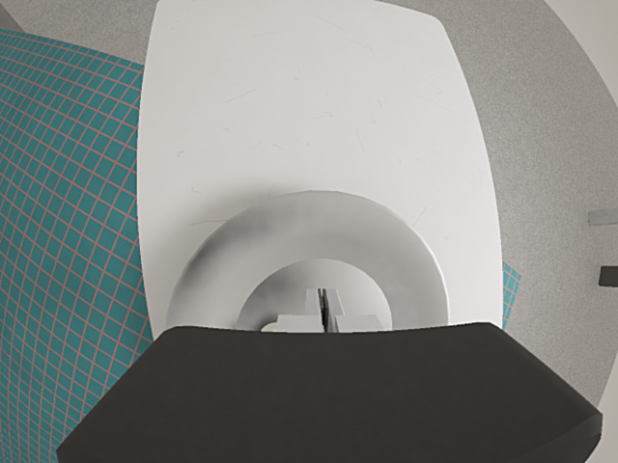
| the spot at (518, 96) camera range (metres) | 1.242 |
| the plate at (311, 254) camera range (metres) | 0.214 |
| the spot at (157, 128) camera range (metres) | 0.196 |
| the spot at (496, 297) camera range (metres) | 0.267 |
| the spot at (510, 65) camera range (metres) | 1.267 |
